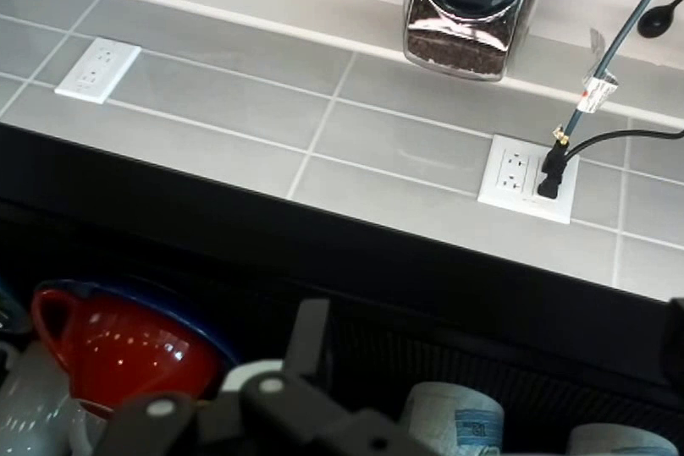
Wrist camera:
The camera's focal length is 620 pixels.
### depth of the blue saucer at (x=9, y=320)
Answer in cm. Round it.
About 45 centimeters.

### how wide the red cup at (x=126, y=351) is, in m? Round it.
About 0.07 meters.

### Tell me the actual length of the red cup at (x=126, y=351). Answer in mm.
About 103 millimeters.

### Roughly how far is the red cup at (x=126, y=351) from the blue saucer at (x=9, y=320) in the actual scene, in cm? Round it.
About 16 centimeters.

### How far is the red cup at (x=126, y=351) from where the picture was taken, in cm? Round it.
About 35 centimeters.

